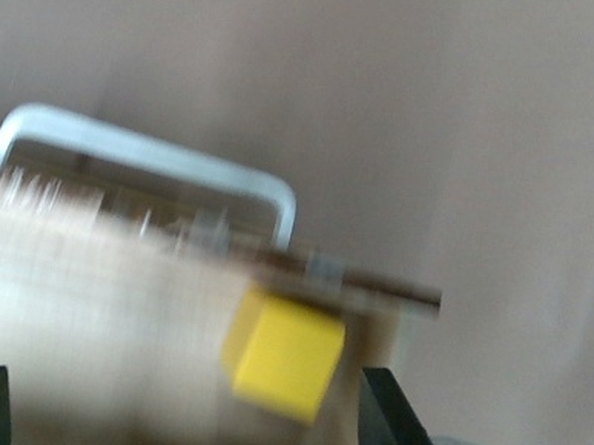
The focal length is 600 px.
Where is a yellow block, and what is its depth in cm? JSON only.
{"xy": [281, 350], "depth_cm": 36.4}
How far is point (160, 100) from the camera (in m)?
0.47
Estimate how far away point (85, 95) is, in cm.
46.2
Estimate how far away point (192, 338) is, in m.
0.40
